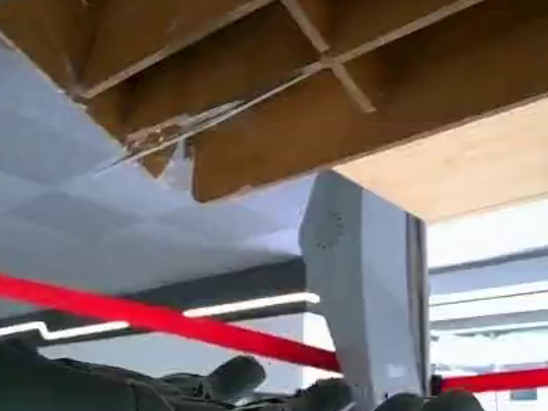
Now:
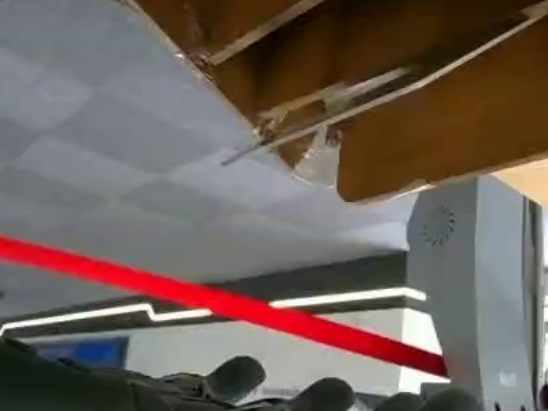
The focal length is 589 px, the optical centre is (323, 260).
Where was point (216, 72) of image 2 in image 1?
[88, 103]
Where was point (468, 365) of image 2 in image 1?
[359, 360]
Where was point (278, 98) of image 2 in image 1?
[140, 124]
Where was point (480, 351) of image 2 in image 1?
[370, 347]
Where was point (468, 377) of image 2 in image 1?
[359, 371]
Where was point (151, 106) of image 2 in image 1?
[38, 117]
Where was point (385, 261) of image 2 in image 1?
[282, 267]
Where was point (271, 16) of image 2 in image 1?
[128, 67]
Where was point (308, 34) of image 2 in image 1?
[162, 76]
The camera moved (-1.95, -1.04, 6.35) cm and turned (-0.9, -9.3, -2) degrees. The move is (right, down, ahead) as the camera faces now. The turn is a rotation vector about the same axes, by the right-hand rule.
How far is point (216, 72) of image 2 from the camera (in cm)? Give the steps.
In image 1: (88, 103)
Lens distortion: small
Corrected for the turn = (88, 103) rotated by (0.9, 9.3, 2) degrees = (198, 95)
Parallax in y = 95 − 72 = 23 px
Pixels from centre = 95 − 260 = -165 px
Depth = (focal length × move down − pixels from centre × move ahead) ÷ parallax = (589 × (-1.04) − (-165) × 6.35) ÷ 23 = (-612.56 − (-1047.75)) ÷ 23 = 435.19 ÷ 23 = 18.9 cm
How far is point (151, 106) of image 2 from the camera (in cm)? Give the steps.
In image 1: (38, 117)
Lens distortion: small
Corrected for the turn = (38, 117) rotated by (0.9, 9.3, 2) degrees = (152, 108)
Parallax in y = 108 − 106 = 2 px, too small to triangulate
Depth by eye ≈ 209.4 cm
